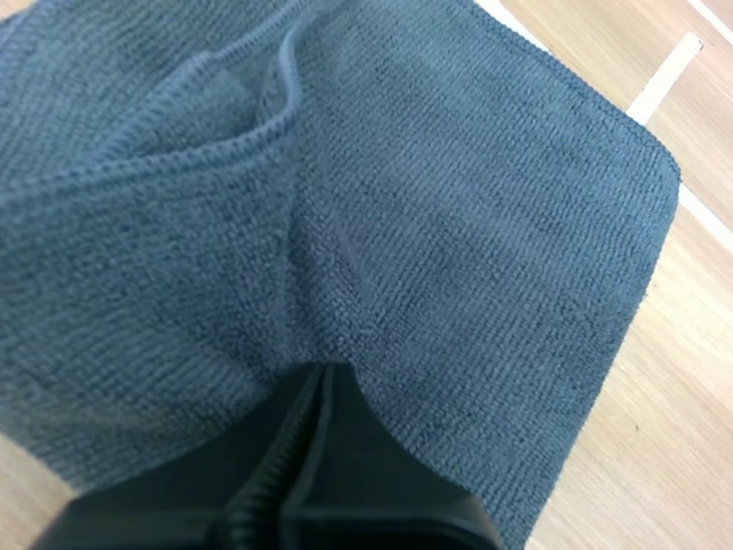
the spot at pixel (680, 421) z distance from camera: 17.3 cm
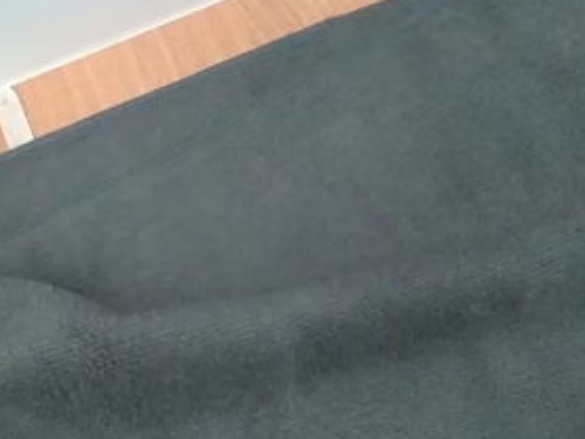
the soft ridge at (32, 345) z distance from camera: 30.0 cm
